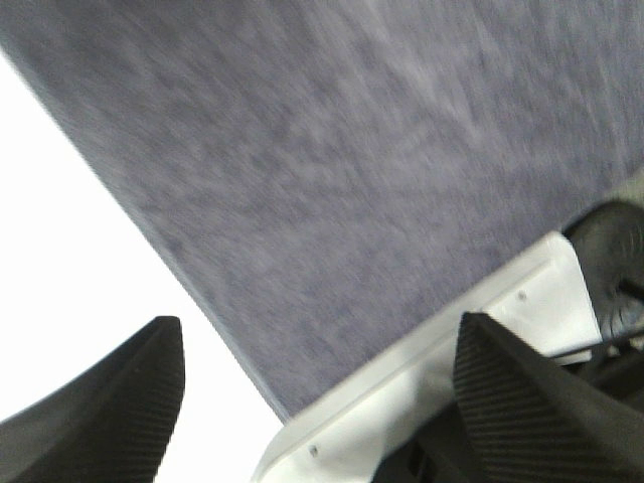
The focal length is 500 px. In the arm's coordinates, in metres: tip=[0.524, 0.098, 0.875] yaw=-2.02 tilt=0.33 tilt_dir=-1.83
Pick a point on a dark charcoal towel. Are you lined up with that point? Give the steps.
Dark charcoal towel: at (329, 165)
Going straight down, the gripper lands at: (226, 202)
Gap right in the image: about 0.053 m
Gap up in the image: about 0.016 m
Image right, in the arm's axes = (cos(yaw), sin(yaw)) = (cos(-2.02), sin(-2.02)) = (-0.434, -0.901)
Image up, in the arm's axes = (-sin(yaw), cos(yaw)) = (0.901, -0.434)
Move = gap right * image right + gap up * image up = 0.053 * (-0.434, -0.901) + 0.016 * (0.901, -0.434) = (-0.009, -0.055) m
Goal = tip + move = (0.524, 0.098) + (-0.009, -0.055) = (0.515, 0.043) m
Distance to move = sqrt((-0.009)^2 + (-0.055)^2) = 0.056 m
Lined up (within 0.02 m)? 0.056 >= 0.02, so no
